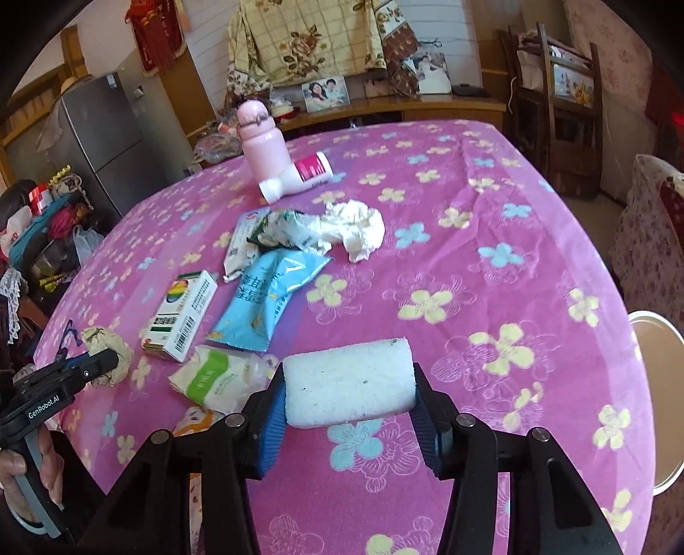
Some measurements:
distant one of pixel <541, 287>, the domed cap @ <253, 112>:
domed cap @ <253, 112>
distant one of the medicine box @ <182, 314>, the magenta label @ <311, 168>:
magenta label
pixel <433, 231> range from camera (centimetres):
25.4
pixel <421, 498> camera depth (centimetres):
11.6
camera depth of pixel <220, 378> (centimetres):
17.3
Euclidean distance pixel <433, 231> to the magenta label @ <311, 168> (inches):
8.3
